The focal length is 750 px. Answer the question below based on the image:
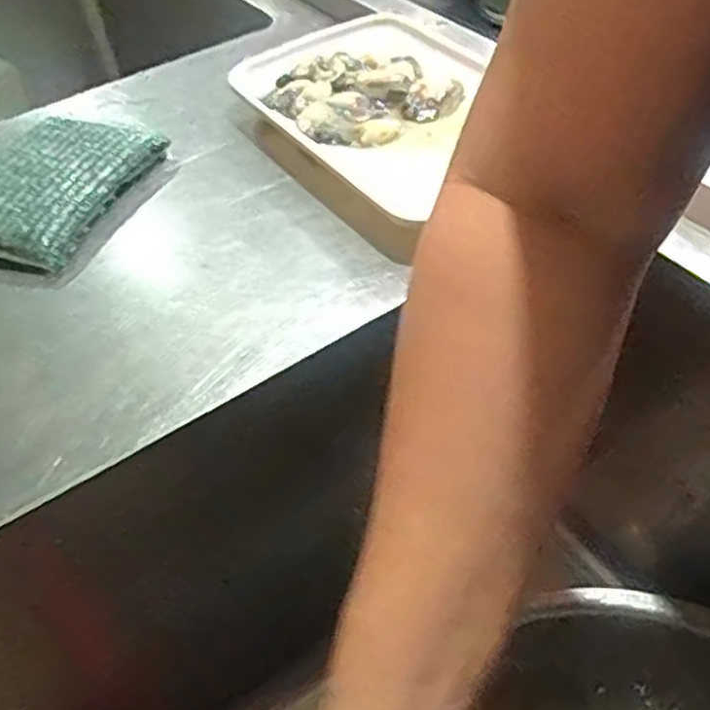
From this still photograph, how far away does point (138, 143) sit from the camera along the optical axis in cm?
43.9

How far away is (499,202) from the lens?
0.262 m

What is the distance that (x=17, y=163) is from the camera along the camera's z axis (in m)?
0.423

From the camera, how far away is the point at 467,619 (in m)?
0.259

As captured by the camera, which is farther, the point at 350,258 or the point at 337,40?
the point at 337,40

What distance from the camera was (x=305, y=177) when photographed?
1.383 ft

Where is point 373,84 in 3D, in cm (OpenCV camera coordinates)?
(1.2, -16.4, 45.7)

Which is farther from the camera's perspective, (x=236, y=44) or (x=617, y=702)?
(x=236, y=44)

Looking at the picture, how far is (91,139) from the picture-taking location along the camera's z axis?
0.439 metres

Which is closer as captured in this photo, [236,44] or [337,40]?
[337,40]

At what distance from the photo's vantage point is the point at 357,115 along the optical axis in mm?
442

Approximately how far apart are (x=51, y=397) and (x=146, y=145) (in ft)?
0.595

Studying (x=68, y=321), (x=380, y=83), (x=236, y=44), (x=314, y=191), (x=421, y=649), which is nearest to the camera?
(x=421, y=649)

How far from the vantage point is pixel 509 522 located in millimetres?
262

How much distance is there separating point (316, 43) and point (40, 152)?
0.187 m

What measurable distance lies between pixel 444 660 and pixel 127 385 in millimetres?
173

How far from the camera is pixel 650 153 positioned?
246 millimetres

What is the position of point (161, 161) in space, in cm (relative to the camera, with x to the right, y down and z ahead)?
(-11.2, -11.2, 44.2)

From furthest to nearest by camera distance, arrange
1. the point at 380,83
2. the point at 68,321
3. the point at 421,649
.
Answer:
1. the point at 380,83
2. the point at 68,321
3. the point at 421,649

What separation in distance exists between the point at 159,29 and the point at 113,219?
74.5 cm

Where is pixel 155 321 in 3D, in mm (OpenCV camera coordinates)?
(-92, -15, 348)

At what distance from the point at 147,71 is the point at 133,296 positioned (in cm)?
22.6

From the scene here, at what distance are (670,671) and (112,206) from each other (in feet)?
1.416
